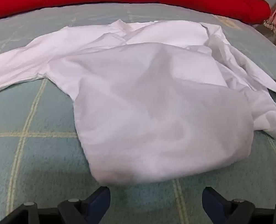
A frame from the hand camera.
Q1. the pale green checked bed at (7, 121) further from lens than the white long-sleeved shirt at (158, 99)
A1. yes

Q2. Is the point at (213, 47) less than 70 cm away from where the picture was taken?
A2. yes

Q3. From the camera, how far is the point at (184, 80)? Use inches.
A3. It's roughly 6.9 in from the lens.

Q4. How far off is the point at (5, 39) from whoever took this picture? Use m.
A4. Approximately 0.406 m.

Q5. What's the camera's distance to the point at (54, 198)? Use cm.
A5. Approximately 15.7 cm.

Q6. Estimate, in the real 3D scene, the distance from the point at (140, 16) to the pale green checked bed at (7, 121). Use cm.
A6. Around 46.5 cm, point to point.

